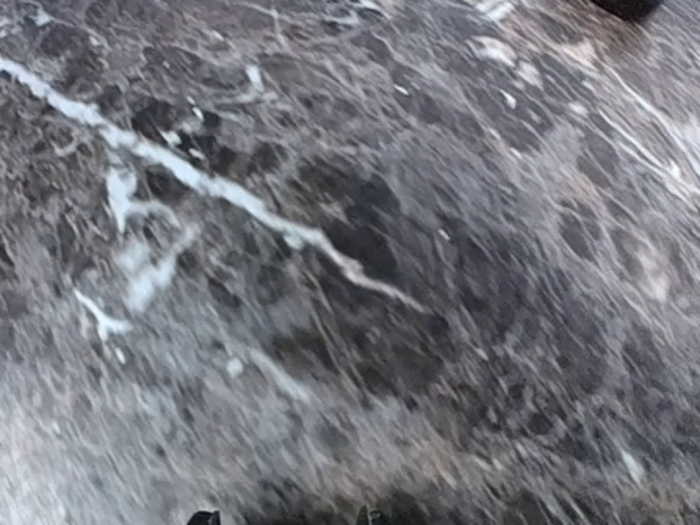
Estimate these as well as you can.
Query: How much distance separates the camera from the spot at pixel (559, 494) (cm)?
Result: Maybe 11.6 centimetres.
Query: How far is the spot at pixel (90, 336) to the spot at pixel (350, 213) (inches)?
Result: It's about 2.9 inches.
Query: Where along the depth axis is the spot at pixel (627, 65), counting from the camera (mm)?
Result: 177 millimetres, roughly.
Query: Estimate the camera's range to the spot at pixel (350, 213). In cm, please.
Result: The camera is 14.1 centimetres from the spot at pixel (350, 213).
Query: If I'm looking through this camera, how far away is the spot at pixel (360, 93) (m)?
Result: Approximately 0.159 metres.
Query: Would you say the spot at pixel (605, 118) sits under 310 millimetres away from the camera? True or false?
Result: True.
